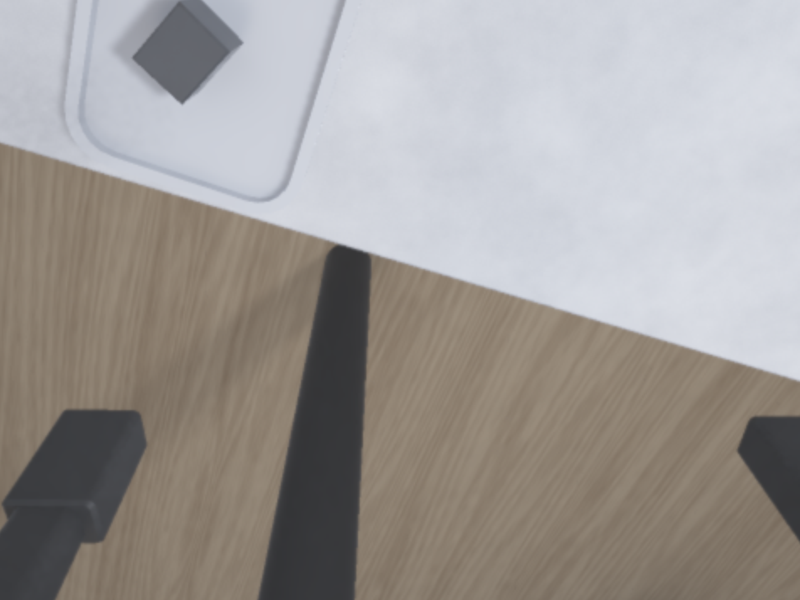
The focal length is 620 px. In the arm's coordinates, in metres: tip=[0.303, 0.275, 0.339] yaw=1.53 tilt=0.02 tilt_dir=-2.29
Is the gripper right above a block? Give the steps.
Block: at (187, 49)
Going straight down, the gripper lands at: (402, 73)
Error right in the image ≈ -0.103 m
Error up in the image ≈ 0.016 m
Image right, in the arm's axes = (cos(yaw), sin(yaw)) = (cos(1.53), sin(1.53)) = (0.041, 0.999)
Image up, in the arm's axes = (-sin(yaw), cos(yaw)) = (-0.999, 0.041)
Move = error right · image right + error up · image up = -0.103 · (0.041, 0.999) + 0.016 · (-0.999, 0.041) = (-0.020, -0.102) m
Target = tip + move = (0.303, 0.275) + (-0.020, -0.102) = (0.283, 0.173) m
Distance to move = √((-0.020)² + (-0.102)²) = 0.104 m
Lined up (within 0.02 m)? 0.104 ≥ 0.02, so no
